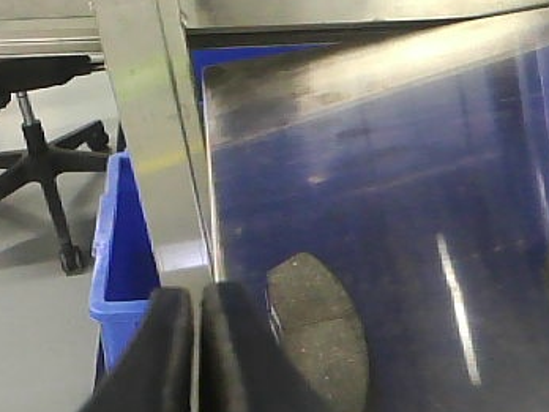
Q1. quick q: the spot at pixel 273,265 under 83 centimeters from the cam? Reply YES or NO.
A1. YES

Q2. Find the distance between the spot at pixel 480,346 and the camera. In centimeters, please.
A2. 33.5 centimeters

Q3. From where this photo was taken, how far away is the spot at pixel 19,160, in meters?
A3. 1.873 meters

